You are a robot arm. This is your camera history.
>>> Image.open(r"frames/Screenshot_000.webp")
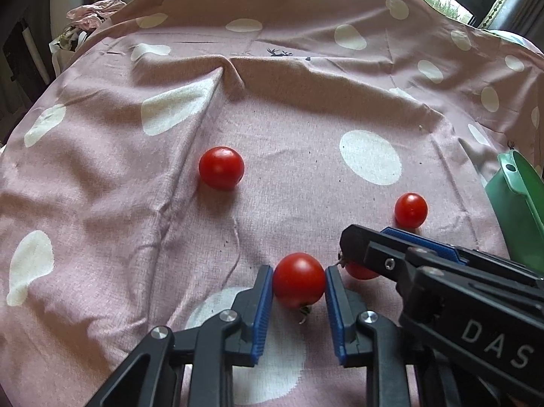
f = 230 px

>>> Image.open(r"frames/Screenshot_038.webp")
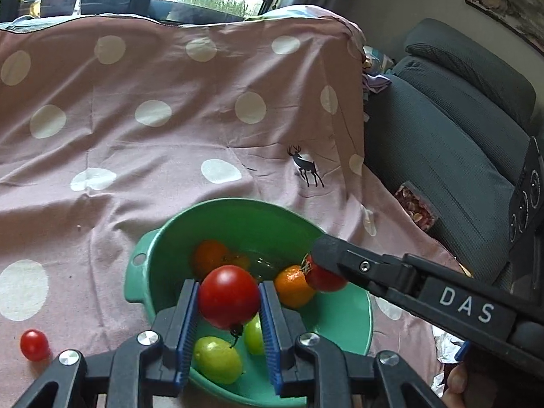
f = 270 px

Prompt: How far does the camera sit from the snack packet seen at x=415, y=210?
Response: 20.0 inches

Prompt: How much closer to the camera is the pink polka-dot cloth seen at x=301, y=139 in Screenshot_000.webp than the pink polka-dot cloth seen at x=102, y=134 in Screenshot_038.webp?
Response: 7.5 inches

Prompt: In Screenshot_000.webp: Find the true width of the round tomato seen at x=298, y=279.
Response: 1.1 inches

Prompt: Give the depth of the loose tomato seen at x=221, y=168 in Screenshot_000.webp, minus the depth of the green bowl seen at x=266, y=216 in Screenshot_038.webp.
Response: -5.9 inches

